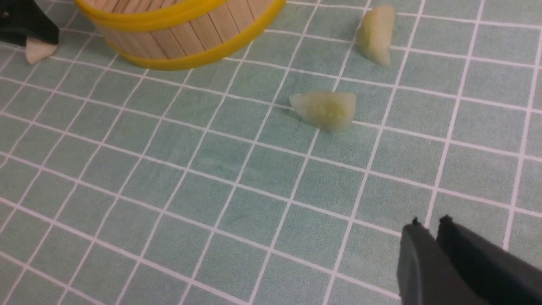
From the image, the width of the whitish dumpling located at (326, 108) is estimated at 0.030 meters.
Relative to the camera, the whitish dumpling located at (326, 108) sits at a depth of 0.299 meters.
